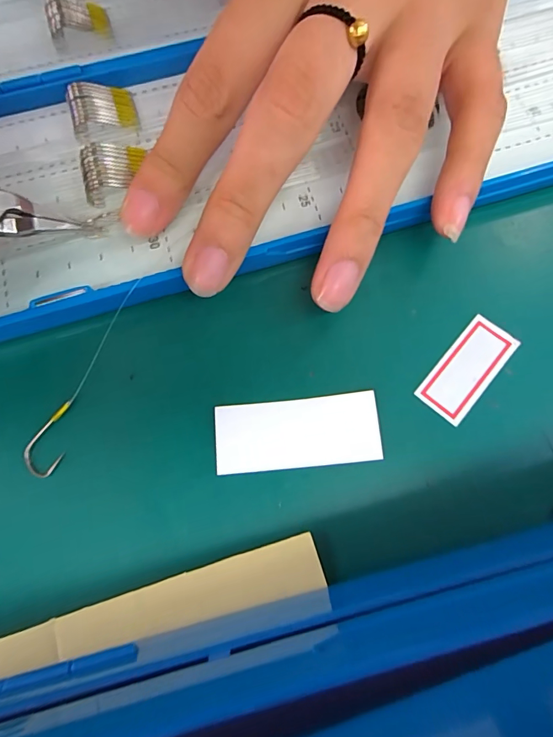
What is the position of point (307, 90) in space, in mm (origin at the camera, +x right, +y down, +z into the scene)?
(8, -68, 99)

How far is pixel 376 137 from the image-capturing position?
10.7 cm

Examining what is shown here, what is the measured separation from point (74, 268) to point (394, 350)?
103 mm

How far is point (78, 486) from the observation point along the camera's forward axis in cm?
11.5

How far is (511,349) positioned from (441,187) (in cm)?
5.2

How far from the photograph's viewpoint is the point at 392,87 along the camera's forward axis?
0.105 m

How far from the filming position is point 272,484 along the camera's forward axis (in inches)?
4.43

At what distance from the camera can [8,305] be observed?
125 millimetres

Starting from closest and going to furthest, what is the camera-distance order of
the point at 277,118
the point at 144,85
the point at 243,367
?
the point at 277,118 → the point at 243,367 → the point at 144,85

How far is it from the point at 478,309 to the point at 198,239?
8.7 cm

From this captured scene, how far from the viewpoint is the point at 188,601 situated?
103 mm

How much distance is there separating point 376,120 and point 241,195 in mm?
40

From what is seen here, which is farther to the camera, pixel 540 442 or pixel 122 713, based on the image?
pixel 540 442

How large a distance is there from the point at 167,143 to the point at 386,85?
6.3 cm

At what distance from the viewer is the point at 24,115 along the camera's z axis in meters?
0.144

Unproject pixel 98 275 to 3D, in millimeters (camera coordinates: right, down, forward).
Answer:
(-56, -29, 127)

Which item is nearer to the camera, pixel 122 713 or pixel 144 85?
pixel 122 713

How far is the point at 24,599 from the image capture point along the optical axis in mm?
107

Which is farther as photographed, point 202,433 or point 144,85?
point 144,85

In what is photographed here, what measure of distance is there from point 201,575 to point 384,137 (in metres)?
0.123

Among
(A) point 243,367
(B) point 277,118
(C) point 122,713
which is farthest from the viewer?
(A) point 243,367

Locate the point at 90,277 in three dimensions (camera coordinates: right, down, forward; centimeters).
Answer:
(-5.8, -2.9, 12.7)

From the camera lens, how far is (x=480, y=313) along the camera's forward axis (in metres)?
0.126
